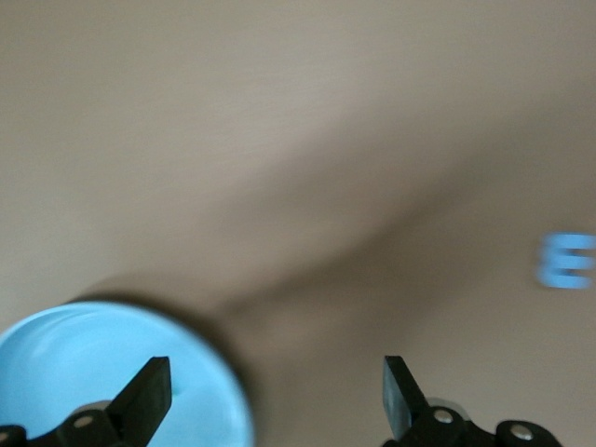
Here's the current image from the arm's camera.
Query: In a straight line, how far is the blue plate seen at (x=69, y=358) from the fingertips?
Result: 19.4 centimetres
